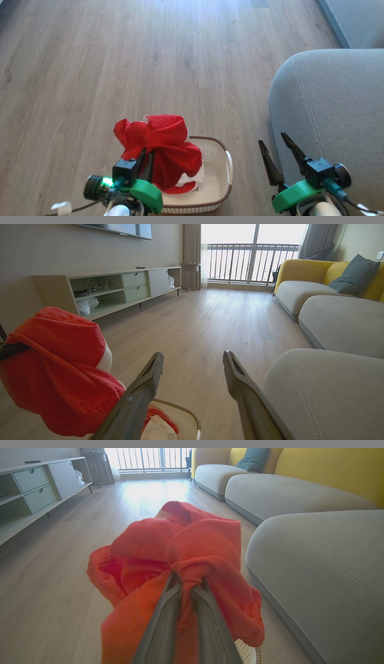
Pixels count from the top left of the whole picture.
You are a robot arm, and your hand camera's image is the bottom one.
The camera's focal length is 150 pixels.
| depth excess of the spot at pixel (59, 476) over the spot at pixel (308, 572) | 92.9 cm |
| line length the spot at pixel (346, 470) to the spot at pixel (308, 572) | 118.7 cm |
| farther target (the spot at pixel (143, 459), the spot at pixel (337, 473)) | the spot at pixel (143, 459) |
